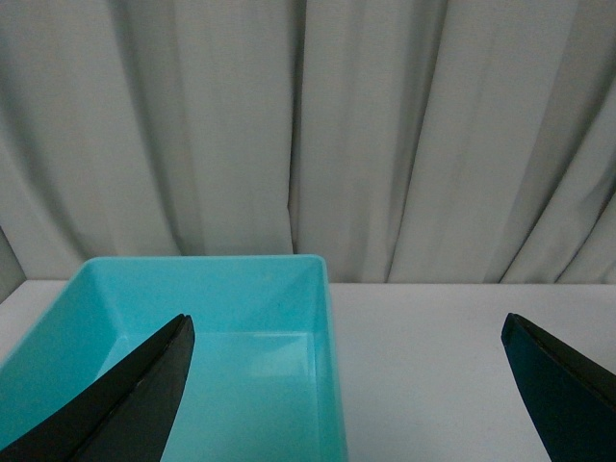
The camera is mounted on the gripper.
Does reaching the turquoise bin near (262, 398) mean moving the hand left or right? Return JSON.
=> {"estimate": "left"}
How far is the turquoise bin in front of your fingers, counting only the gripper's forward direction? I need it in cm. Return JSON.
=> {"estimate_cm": 16.3}
